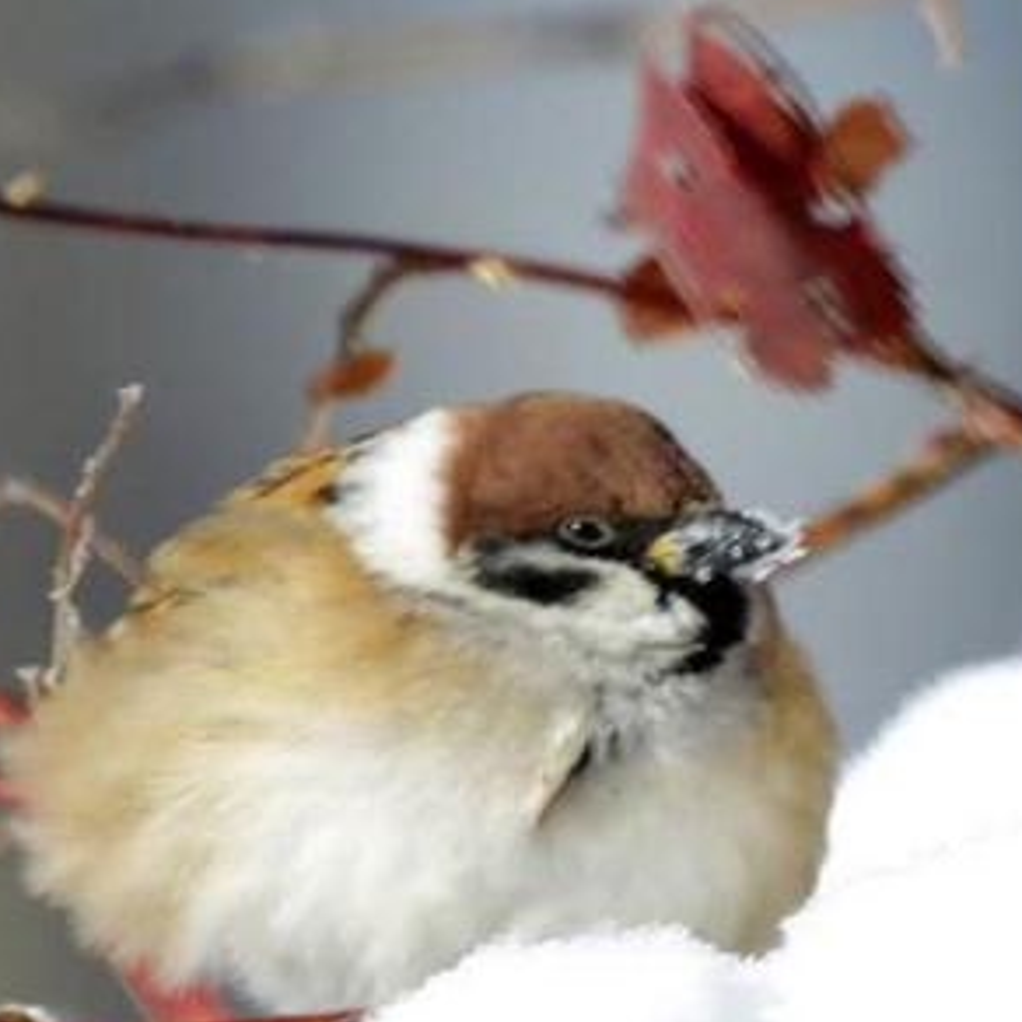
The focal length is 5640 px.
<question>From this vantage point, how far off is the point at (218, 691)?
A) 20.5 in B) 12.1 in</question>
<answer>A</answer>
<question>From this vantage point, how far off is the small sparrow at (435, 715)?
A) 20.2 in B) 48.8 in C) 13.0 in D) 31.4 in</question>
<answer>A</answer>
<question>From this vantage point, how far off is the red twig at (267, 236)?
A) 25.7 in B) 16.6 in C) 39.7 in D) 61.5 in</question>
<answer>B</answer>
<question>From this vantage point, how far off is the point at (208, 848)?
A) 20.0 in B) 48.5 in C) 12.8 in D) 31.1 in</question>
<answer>A</answer>
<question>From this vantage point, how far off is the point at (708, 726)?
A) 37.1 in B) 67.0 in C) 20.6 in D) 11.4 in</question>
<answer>C</answer>
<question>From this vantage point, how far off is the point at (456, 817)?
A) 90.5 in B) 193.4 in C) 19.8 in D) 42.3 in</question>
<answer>C</answer>
